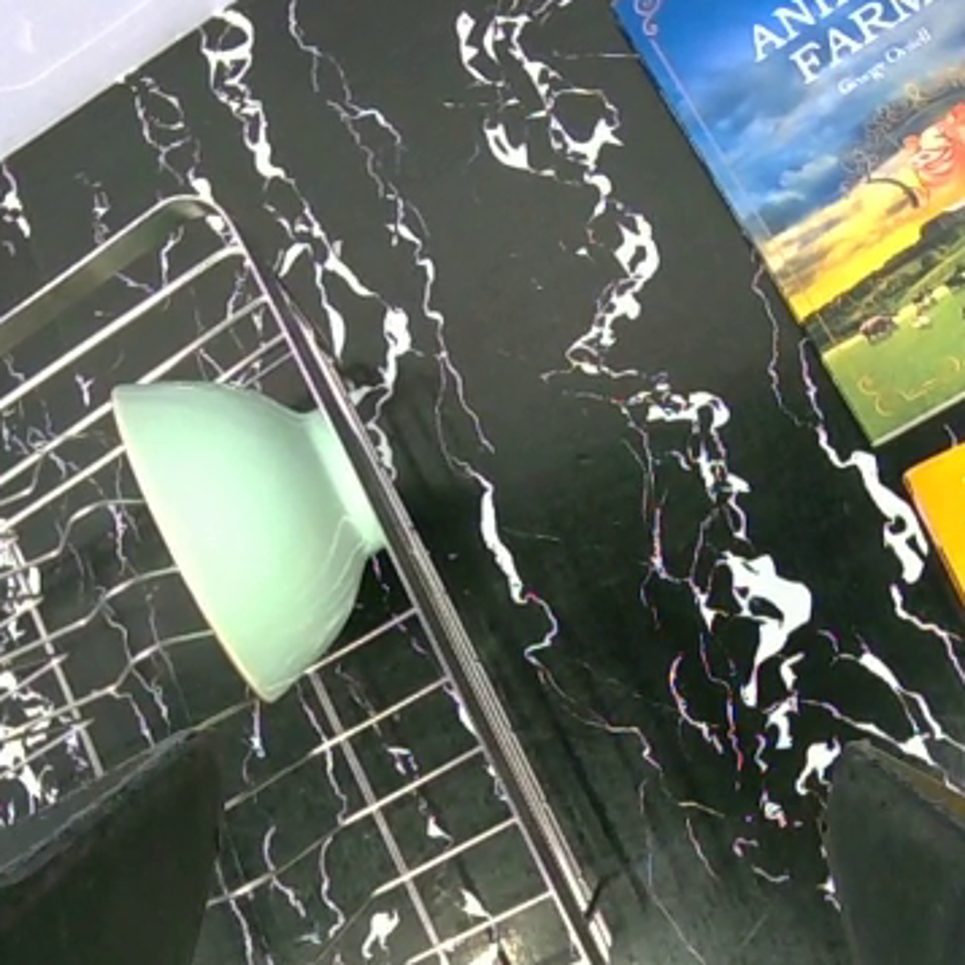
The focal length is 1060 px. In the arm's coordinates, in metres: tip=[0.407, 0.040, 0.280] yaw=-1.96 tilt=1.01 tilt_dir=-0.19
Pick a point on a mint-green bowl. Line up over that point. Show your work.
Mint-green bowl: at (252, 525)
Going straight down, the gripper lands at: (742, 752)
Error right in the image ≈ -0.133 m
Error up in the image ≈ 0.072 m
Image right, in the arm's axes = (cos(yaw), sin(yaw)) = (cos(-1.96), sin(-1.96)) = (-0.379, -0.925)
Image up, in the arm's axes = (-sin(yaw), cos(yaw)) = (0.925, -0.379)
Move = error right · image right + error up · image up = -0.133 · (-0.379, -0.925) + 0.072 · (0.925, -0.379) = (0.117, 0.096) m
New position = tip + move = (0.407, 0.040) + (0.117, 0.096) = (0.524, 0.136) m
Distance to move = √(0.117² + 0.096²) = 0.151 m
Lined up to begin with (within 0.02 m)? 0.151 ≥ 0.02, so no
